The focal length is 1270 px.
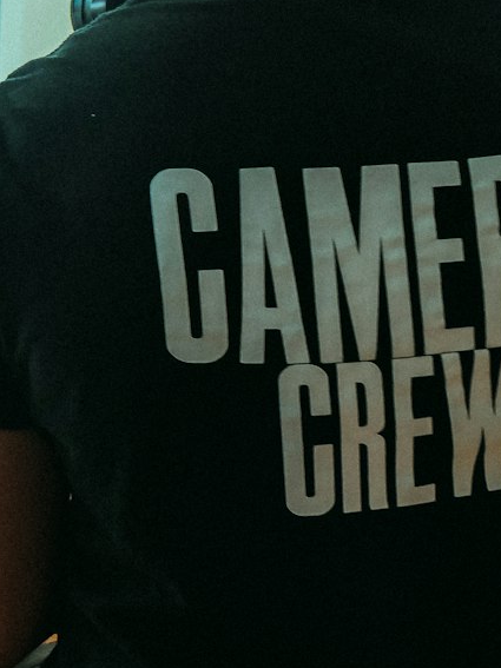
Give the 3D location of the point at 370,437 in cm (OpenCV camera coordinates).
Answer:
(5, 4, 52)

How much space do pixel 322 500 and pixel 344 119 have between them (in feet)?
0.50

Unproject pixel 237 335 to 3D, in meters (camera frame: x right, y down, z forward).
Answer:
(-0.01, 0.00, 0.50)

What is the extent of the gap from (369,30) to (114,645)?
30 centimetres

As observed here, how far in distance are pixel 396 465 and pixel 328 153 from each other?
0.43 feet

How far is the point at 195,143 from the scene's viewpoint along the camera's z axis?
493 mm

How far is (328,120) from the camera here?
0.50 meters

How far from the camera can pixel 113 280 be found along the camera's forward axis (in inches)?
19.8

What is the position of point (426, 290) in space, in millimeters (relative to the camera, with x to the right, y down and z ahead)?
(70, -18, 513)

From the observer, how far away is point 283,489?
52 cm

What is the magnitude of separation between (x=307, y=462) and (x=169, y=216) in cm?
11

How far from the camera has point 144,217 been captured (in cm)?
49

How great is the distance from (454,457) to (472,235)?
0.09 m

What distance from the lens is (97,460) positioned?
534 millimetres

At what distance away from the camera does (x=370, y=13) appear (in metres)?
0.51

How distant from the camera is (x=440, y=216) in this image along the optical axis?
1.68 ft

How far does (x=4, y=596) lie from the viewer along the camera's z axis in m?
0.63

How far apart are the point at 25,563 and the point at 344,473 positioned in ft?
0.63
